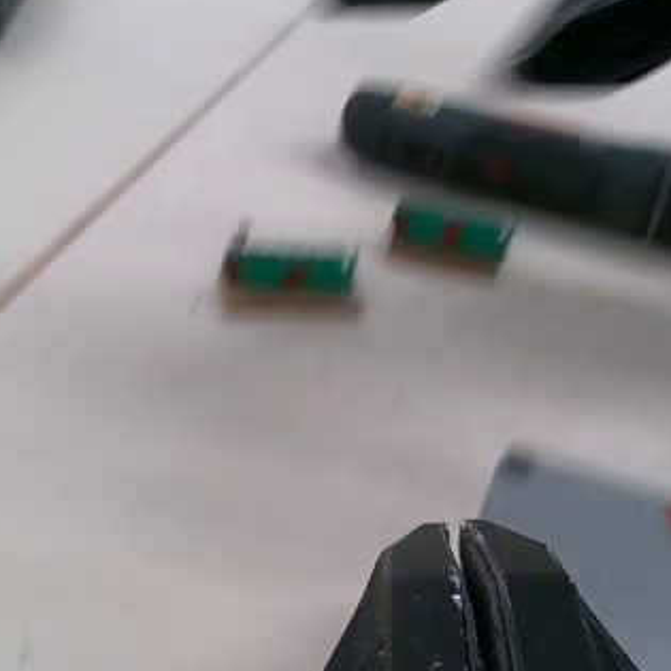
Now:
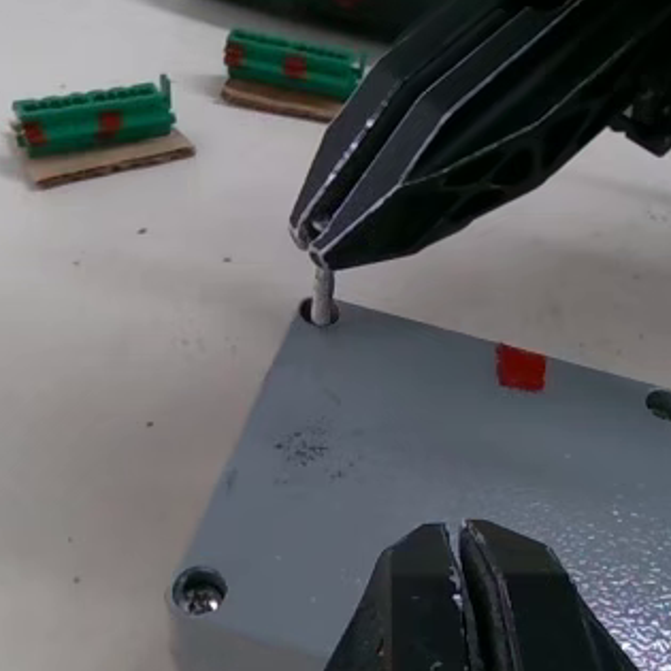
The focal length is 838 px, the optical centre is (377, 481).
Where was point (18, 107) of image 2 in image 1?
[226, 268]
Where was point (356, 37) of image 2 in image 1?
[502, 204]
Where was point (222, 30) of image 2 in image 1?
[385, 198]
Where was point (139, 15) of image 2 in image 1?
[314, 185]
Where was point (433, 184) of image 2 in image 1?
moved
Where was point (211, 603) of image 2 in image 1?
out of view
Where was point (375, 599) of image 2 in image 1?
on the gripper
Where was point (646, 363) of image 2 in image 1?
out of view
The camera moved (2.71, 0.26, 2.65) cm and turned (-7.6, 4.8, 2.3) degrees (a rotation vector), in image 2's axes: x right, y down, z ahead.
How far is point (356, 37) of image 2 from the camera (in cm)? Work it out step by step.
Match in image 1: (502, 204)
Lens distortion: small
Corrected for the turn = (502, 204) rotated by (7.6, -4.8, -2.3) degrees = (422, 74)
Shift in x = 422 - 356 = 66 px
Pixels from centre = 422 - 377 = 45 px
Depth = (focal length × move right - pixels from centre × move ahead) / shift = (838 × 2.71 - 45 × 2.65) / 66 = (2270.98 - 119.25) / 66 = 2151.73 / 66 = 32.6 cm
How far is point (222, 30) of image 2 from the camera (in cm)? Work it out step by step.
Match in image 1: (385, 198)
Lens distortion: small
Corrected for the turn = (385, 198) rotated by (7.6, -4.8, -2.3) degrees = (299, 68)
Shift in x = 299 - 222 = 77 px
Pixels from centre = 299 - 377 = -78 px
Depth = (focal length × move right - pixels from centre × move ahead) / shift = (838 × 2.71 - (-78) × 2.65) / 77 = (2270.98 - (-206.7)) / 77 = 2477.68 / 77 = 32.2 cm
